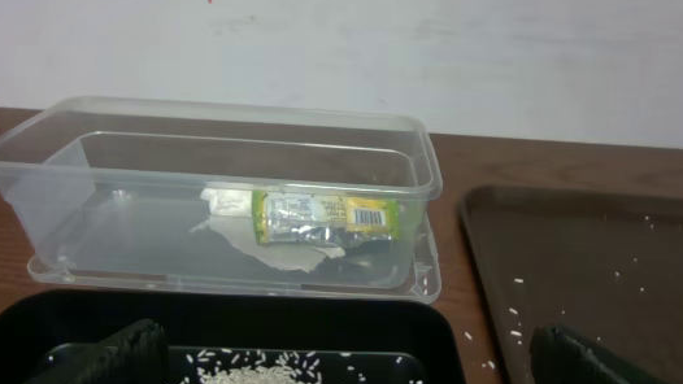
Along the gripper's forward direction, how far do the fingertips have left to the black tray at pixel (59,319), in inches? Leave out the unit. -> 5.2
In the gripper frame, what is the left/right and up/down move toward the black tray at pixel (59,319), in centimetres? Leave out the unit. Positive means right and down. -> [-18.4, 11.5]
